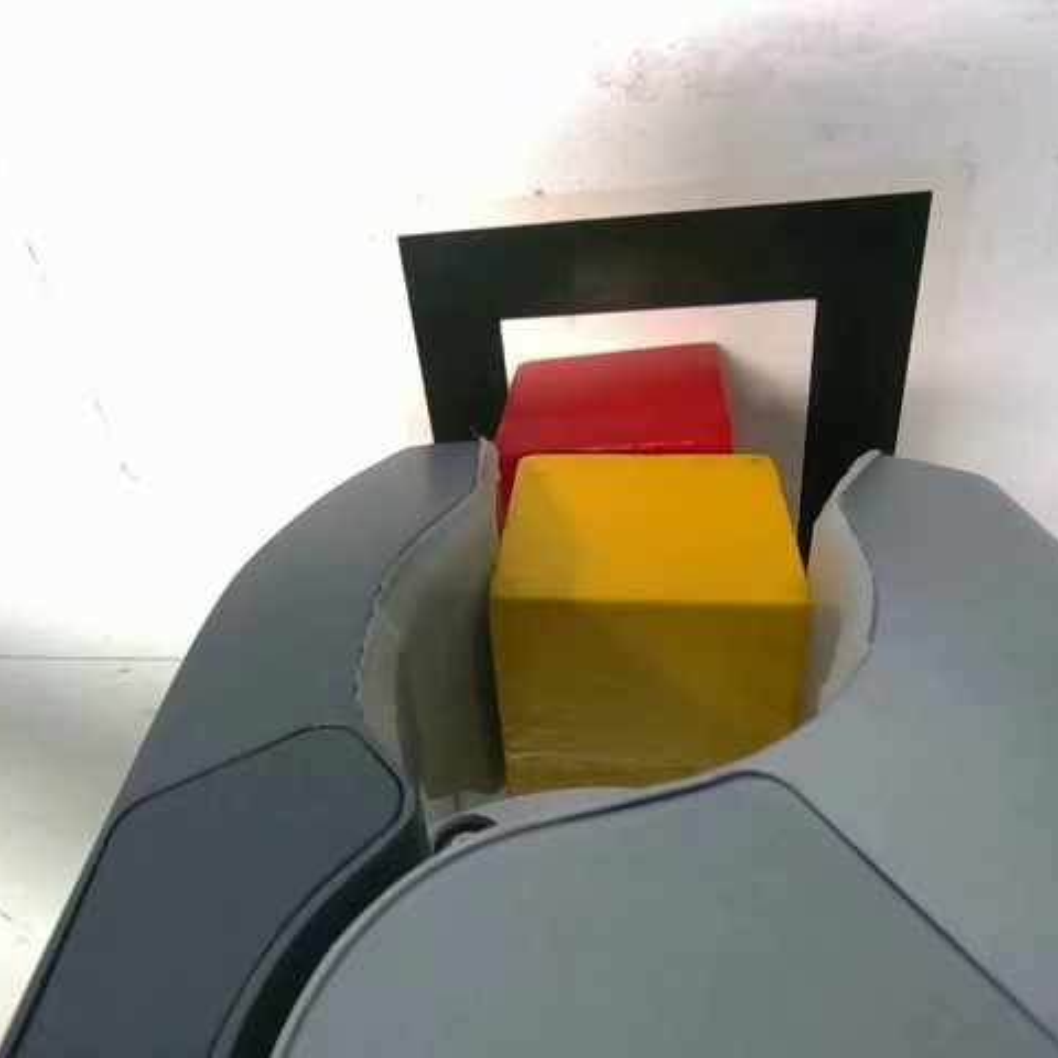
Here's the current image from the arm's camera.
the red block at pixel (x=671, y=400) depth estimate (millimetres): 151
